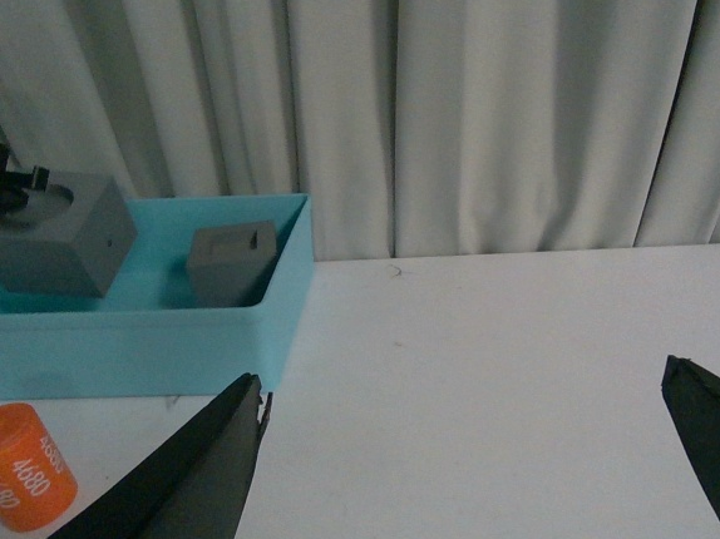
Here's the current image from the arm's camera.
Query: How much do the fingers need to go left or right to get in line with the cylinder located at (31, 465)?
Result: 257 mm to the left
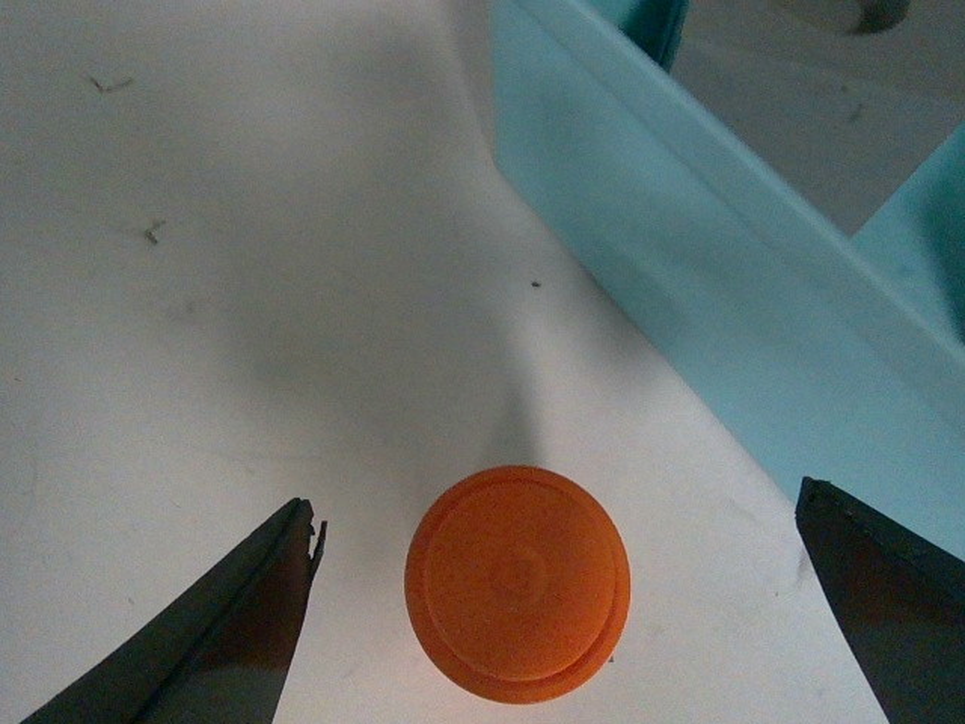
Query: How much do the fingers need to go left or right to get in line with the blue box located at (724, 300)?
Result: 63 mm to the right
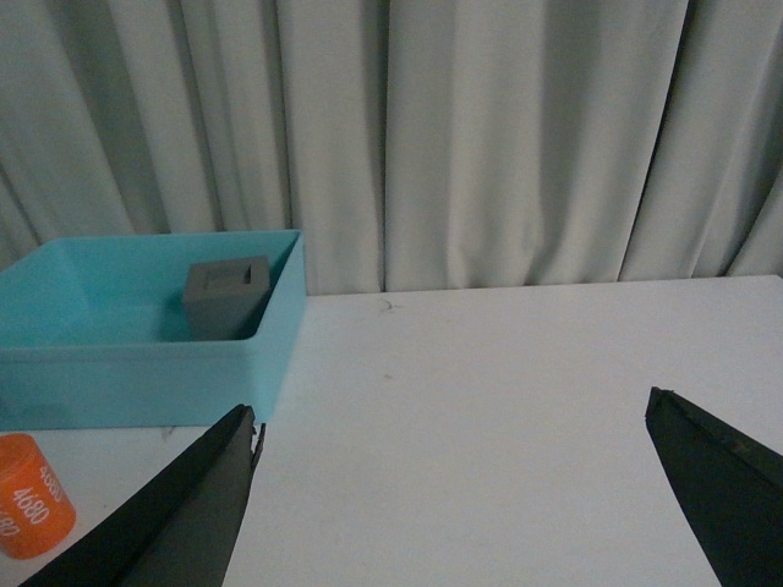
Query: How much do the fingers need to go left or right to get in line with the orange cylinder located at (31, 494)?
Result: 257 mm to the left
